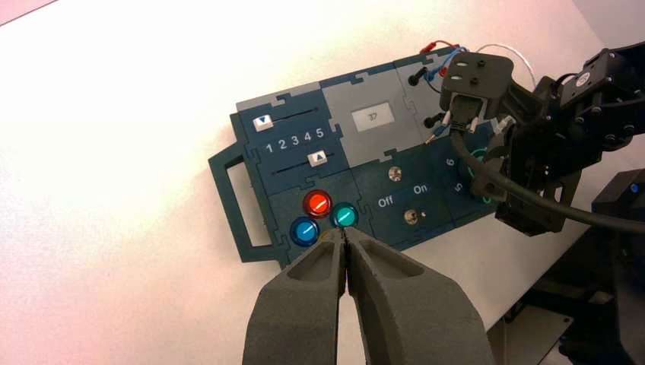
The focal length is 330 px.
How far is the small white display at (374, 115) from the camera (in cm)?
41.5
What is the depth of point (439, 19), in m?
0.521
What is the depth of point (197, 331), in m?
0.398
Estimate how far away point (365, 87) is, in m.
0.405
